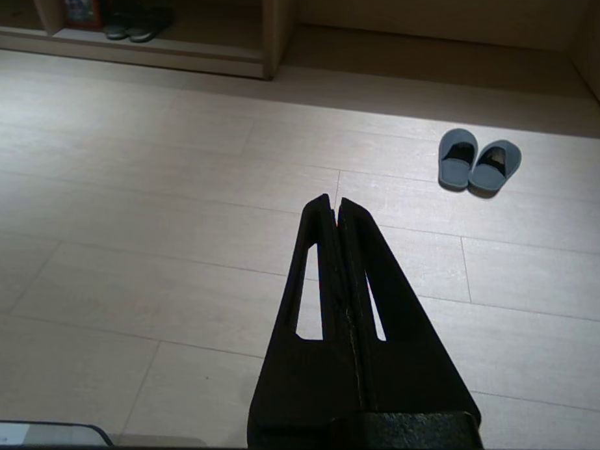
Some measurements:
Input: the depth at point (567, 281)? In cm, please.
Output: ~93.0 cm
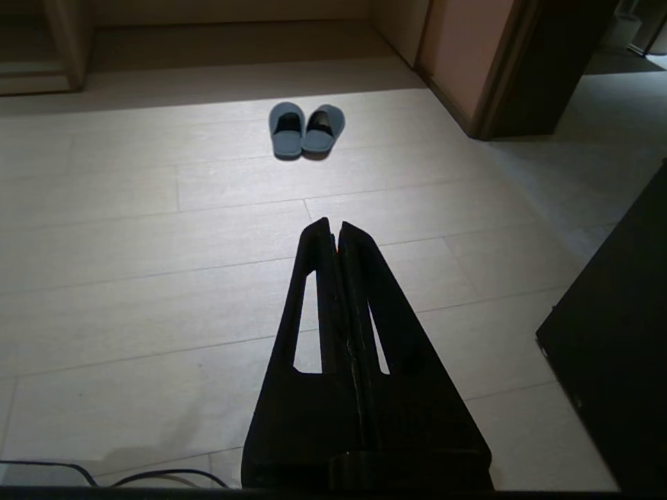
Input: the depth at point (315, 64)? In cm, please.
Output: ~166.9 cm
